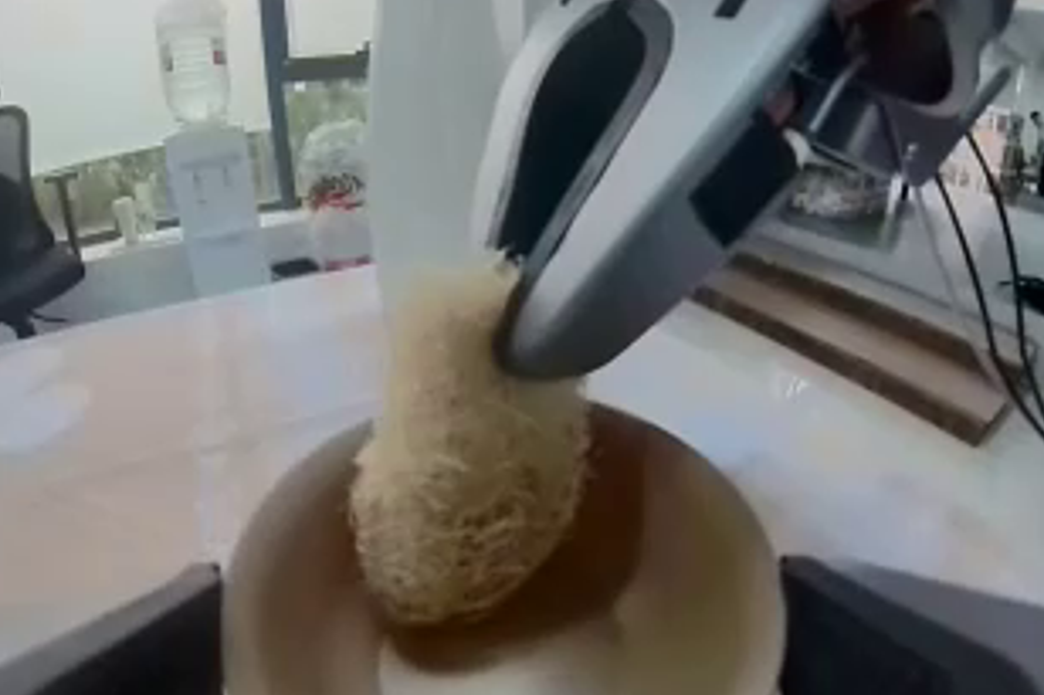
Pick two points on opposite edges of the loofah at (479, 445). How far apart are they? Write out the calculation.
Physical span ≈ 6.0 cm
Opposite edges: (360, 445), (588, 445)
Span in pixels = 588 - 360 = 228 px
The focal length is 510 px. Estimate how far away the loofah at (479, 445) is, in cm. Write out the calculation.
Depth = focal length · physical span / span in pixels = 510 · 6.0 / 228 = 13.4 cm
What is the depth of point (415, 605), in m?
0.129
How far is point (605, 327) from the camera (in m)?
0.118
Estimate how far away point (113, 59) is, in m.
1.773
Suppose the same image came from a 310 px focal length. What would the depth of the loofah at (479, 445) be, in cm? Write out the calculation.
Depth = focal length · physical span / span in pixels = 310 · 6.0 / 228 = 8.2 cm
